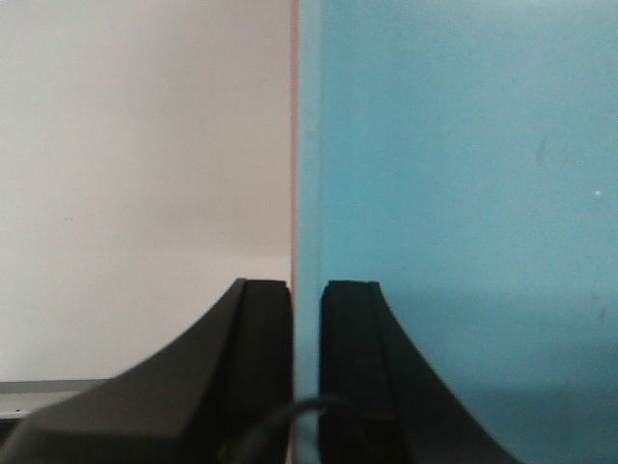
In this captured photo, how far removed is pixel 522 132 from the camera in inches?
6.41

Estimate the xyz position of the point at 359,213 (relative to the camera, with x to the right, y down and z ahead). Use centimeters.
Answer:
(2.2, 0.1, 17.2)

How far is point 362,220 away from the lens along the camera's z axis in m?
0.172

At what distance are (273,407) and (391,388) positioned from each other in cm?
1.9

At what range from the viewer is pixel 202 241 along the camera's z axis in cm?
25.7

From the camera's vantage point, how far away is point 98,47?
9.38 inches

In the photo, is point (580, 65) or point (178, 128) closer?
point (580, 65)

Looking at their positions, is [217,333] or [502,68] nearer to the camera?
[217,333]

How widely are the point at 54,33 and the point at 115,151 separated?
6.3 cm

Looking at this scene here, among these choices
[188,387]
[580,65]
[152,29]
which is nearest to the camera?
[188,387]

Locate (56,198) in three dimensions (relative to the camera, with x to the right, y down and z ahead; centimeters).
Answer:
(-12.5, -0.6, 24.9)

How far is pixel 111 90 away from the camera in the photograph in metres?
0.242

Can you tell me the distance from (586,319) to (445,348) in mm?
51

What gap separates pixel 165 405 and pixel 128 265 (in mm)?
208

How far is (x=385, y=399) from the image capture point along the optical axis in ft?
0.237

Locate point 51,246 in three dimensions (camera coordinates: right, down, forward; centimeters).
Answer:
(-13.0, 1.9, 25.3)

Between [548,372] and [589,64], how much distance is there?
0.358 feet

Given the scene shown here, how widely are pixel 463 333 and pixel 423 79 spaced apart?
0.298 ft

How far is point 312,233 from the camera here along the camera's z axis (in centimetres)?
14.8

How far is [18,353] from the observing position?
0.859ft

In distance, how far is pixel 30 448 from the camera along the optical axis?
0.167 ft

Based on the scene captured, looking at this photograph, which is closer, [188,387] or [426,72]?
[188,387]

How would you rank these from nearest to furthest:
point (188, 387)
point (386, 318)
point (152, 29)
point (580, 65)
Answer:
point (188, 387) < point (386, 318) < point (580, 65) < point (152, 29)
